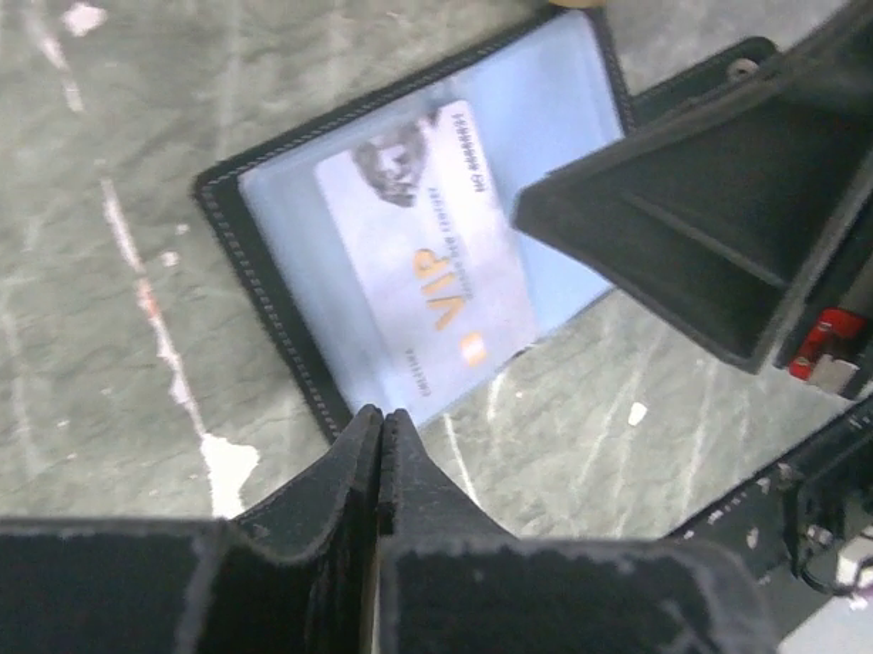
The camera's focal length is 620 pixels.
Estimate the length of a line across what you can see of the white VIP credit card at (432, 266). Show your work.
True size ~ 8.8 cm
Edges: (392, 130), (469, 389)
Size in the image = sqrt((469 - 392)**2 + (389 - 130)**2) = 270 px
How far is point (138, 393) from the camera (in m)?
0.170
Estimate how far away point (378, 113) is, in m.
0.179
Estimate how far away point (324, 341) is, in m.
0.180
